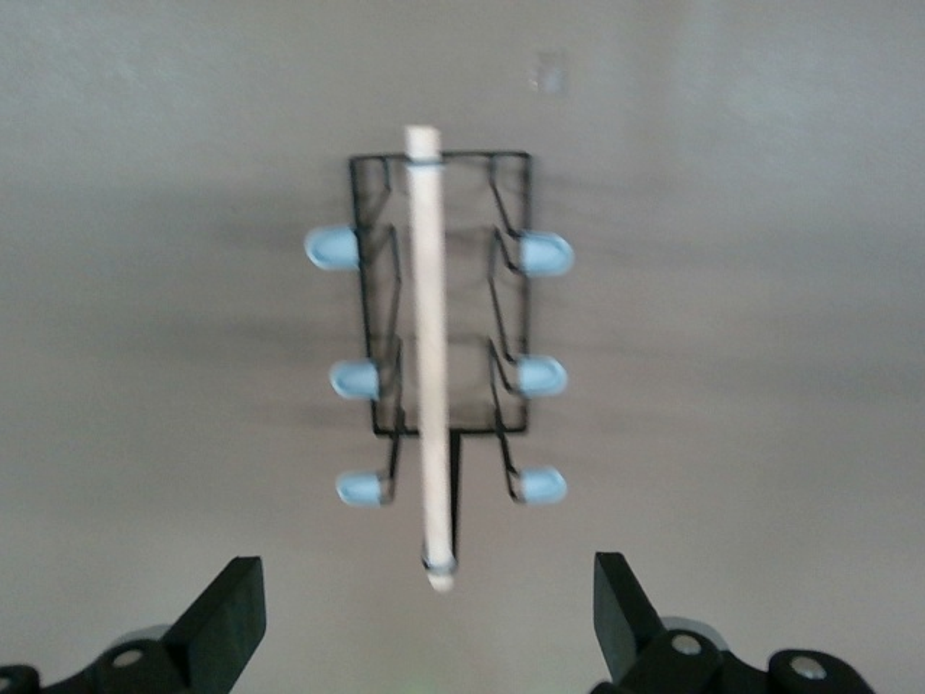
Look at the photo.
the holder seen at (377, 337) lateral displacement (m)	0.062 left
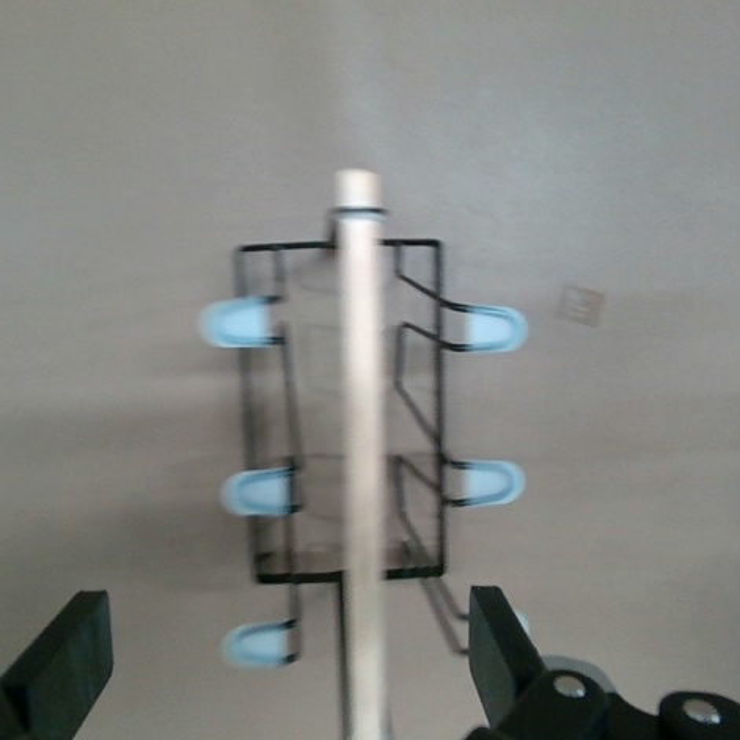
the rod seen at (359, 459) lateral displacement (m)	0.021 right
